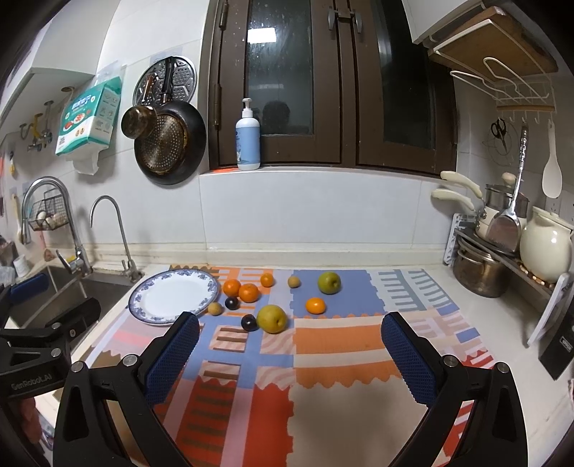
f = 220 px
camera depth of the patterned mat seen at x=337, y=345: 33 cm
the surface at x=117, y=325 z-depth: 33 cm
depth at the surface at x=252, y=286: 43 cm
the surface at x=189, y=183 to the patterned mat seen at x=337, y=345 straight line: 50 cm
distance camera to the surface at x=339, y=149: 54 cm
